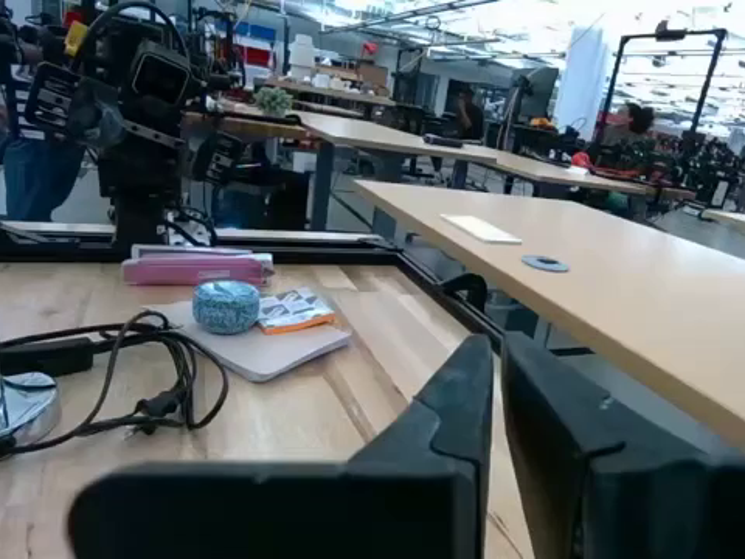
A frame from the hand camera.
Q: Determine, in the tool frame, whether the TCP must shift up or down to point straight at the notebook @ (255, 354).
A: Down
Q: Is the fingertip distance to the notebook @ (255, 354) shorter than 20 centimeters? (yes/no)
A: No
